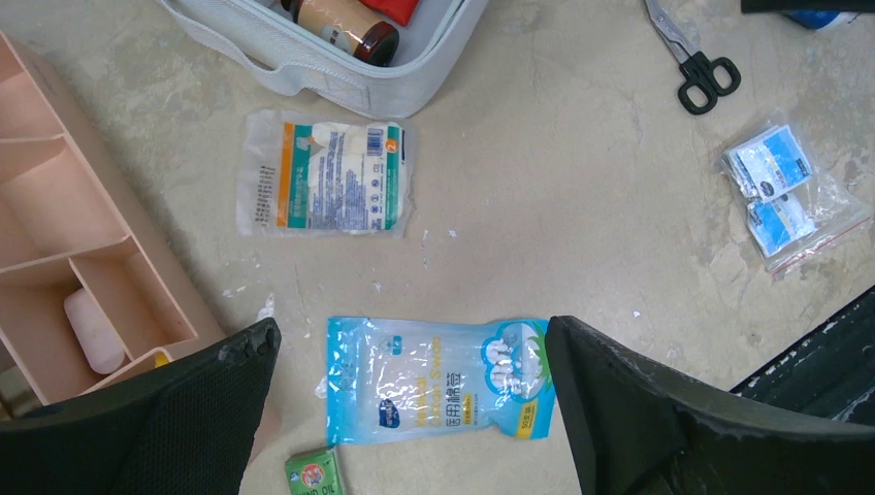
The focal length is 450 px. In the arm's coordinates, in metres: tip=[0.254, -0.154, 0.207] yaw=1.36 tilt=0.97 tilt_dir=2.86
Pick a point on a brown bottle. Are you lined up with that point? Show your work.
Brown bottle: pixel (345, 23)
Going straight down, the gripper lands at: (408, 318)
Error right in the image ~ -0.048 m
Error up in the image ~ 0.204 m
Image right, in the arm's axes = (cos(yaw), sin(yaw)) = (cos(1.36), sin(1.36)) = (0.209, 0.978)
Image up, in the arm's axes = (-sin(yaw), cos(yaw)) = (-0.978, 0.209)
Move = error right * image right + error up * image up = -0.048 * (0.209, 0.978) + 0.204 * (-0.978, 0.209) = (-0.210, -0.004) m
New position = tip + move = (0.254, -0.154) + (-0.210, -0.004) = (0.044, -0.158) m
Distance to move = sqrt((-0.210)**2 + (-0.004)**2) = 0.210 m
Lined up (within 0.02 m)? 0.210 >= 0.02, so no
